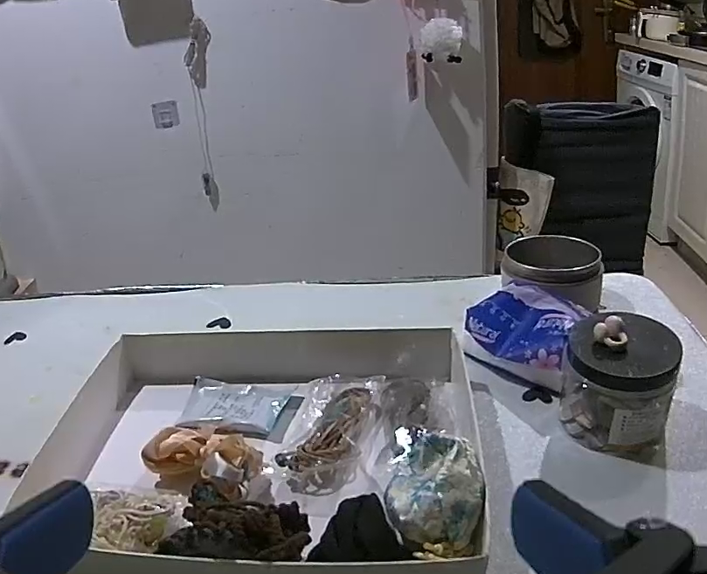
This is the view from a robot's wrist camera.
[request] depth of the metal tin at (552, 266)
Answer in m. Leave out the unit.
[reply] 0.701
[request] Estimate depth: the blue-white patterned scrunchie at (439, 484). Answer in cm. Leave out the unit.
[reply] 37.3
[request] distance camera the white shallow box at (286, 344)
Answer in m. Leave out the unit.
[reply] 0.591
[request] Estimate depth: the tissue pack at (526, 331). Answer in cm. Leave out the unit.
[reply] 57.7
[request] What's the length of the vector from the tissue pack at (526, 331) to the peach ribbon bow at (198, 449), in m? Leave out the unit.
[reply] 0.305
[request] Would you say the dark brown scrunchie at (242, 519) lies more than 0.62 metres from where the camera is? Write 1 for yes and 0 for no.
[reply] 0
